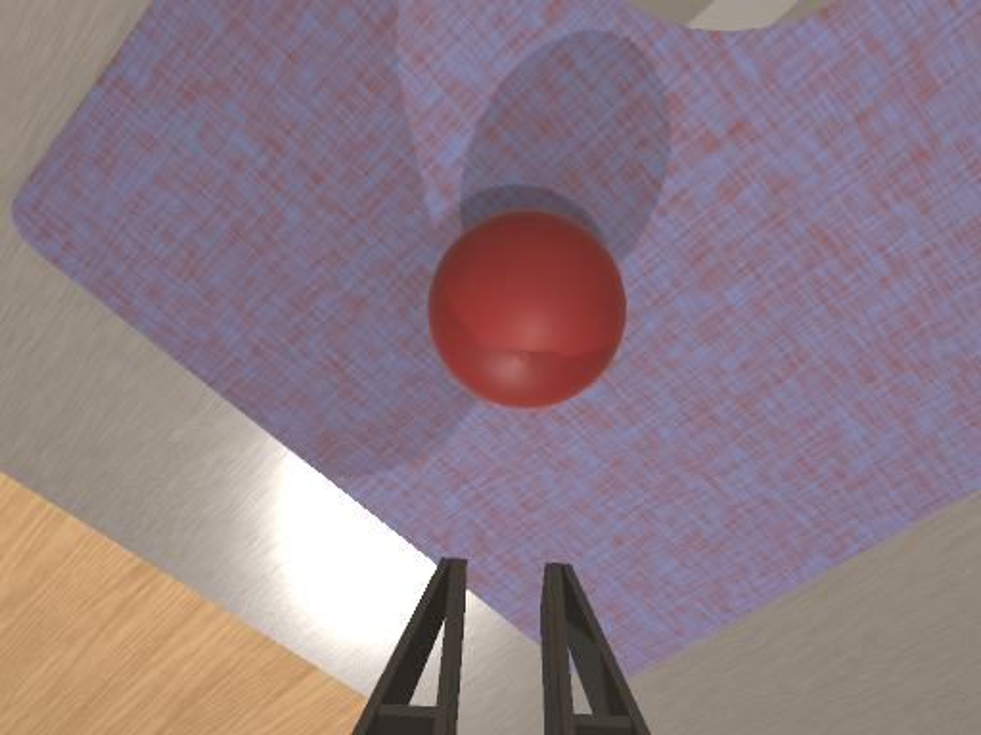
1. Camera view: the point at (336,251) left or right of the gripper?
left
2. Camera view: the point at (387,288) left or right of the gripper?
left
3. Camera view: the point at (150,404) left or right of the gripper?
left
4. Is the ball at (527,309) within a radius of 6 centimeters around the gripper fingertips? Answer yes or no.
No
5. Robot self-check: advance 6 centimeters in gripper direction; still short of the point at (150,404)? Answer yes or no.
Yes
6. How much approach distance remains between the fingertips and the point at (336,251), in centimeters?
13.6
